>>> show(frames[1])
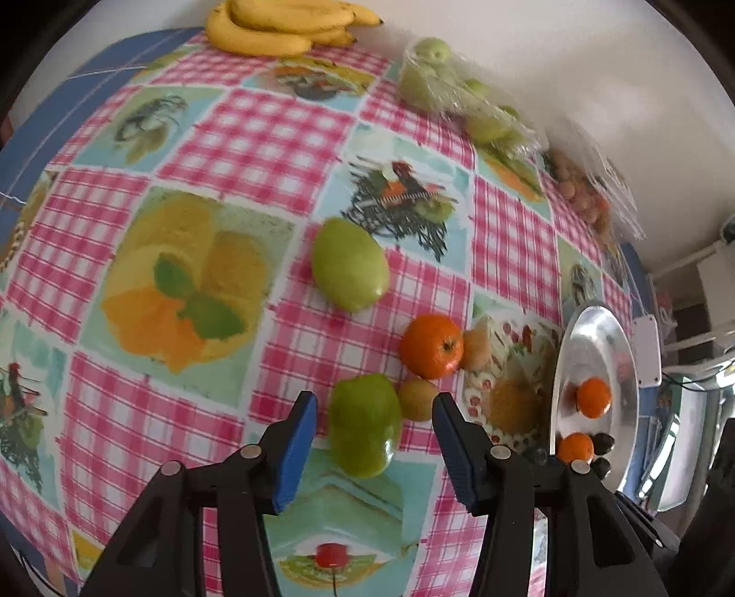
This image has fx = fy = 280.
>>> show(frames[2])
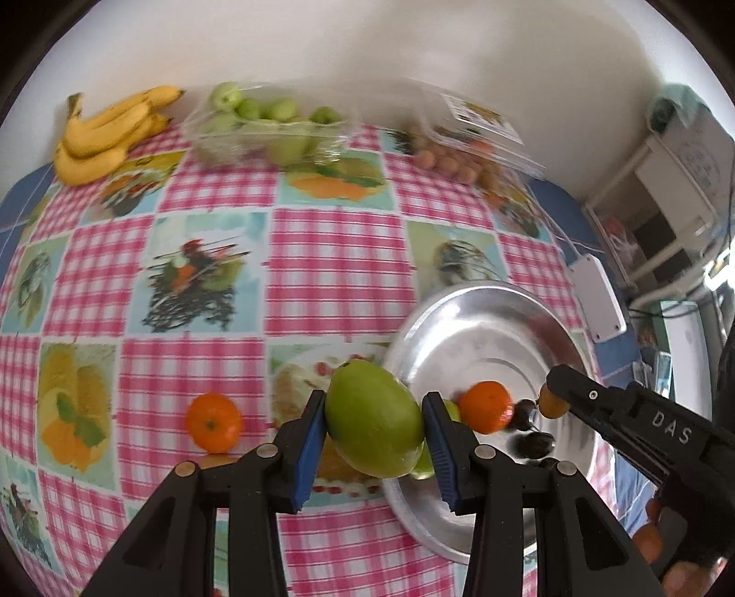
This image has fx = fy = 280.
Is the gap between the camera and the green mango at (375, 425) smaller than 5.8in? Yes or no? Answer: Yes
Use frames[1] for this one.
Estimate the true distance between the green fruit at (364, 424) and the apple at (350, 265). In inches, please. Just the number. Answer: 3.0
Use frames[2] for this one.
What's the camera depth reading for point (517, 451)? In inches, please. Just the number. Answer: 8.3
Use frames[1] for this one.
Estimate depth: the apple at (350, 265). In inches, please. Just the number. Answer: 5.4
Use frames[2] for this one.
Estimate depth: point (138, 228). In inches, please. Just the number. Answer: 7.5
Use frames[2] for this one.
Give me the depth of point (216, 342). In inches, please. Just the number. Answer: 7.2
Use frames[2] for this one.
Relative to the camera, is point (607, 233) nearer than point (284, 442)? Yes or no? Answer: No
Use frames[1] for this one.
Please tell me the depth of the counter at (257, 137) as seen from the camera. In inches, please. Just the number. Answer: 6.7
